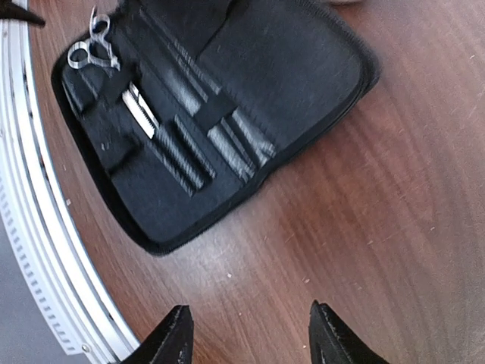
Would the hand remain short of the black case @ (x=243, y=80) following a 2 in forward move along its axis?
yes
